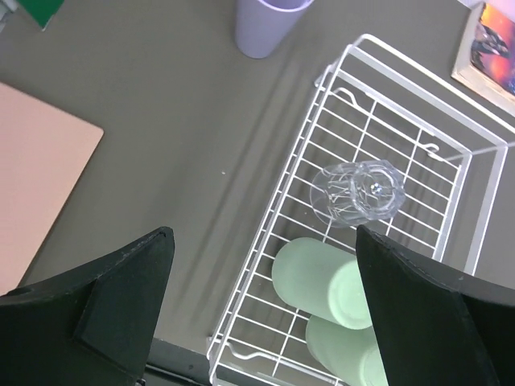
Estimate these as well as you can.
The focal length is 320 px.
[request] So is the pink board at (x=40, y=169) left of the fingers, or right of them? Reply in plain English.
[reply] Should be left.
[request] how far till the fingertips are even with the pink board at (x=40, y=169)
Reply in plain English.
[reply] I'd say 17.4 centimeters.
